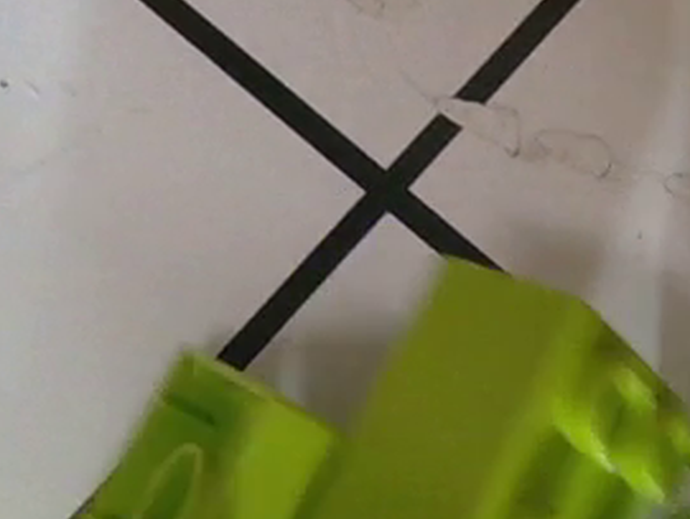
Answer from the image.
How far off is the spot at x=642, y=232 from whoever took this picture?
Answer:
About 13.0 cm from the camera.
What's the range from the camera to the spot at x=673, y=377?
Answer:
Approximately 12.6 cm.
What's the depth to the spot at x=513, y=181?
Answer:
Depth: 13.3 cm.
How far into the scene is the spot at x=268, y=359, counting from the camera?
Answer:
Depth: 13.0 cm.
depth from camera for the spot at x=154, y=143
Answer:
Around 13.7 cm.
